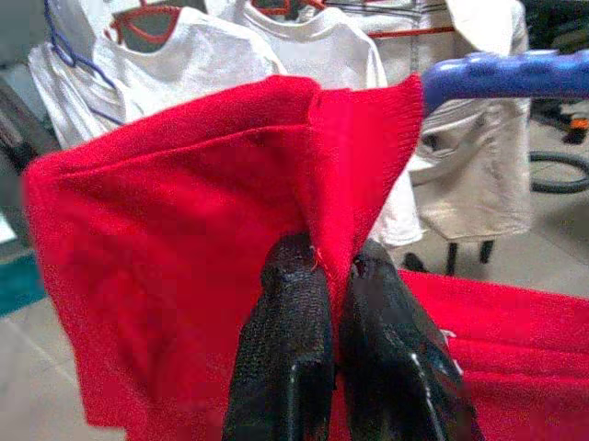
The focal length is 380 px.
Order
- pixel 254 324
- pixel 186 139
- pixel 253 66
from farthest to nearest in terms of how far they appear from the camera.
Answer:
pixel 253 66 > pixel 186 139 > pixel 254 324

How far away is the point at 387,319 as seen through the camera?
6.5cm

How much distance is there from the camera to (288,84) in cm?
8.5

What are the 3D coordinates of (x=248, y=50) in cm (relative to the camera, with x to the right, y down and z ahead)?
(-5.1, -17.2, 37.6)

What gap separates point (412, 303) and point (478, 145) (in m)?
0.65

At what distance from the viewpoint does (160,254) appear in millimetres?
117

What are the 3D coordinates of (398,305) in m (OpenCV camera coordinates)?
(0.018, 0.015, 0.067)

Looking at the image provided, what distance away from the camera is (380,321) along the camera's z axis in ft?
0.21

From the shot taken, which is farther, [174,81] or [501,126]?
[501,126]

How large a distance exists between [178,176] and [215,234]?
2.0 cm

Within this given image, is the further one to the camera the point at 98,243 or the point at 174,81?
the point at 174,81

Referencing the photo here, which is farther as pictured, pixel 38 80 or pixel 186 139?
pixel 38 80

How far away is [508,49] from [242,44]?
336 mm

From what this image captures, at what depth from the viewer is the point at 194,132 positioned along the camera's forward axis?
0.09 meters

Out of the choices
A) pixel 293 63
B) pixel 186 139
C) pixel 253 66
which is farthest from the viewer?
pixel 293 63

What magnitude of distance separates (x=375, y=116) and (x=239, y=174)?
0.124 ft

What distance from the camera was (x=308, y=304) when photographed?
6.6 cm

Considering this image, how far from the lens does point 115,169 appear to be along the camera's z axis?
0.10m

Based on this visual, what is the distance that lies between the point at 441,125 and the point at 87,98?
45.9 cm

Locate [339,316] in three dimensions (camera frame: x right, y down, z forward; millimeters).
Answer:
(7, 18, 72)

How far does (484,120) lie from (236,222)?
605mm

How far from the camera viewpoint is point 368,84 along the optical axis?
1.500 ft

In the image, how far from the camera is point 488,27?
46.7 cm
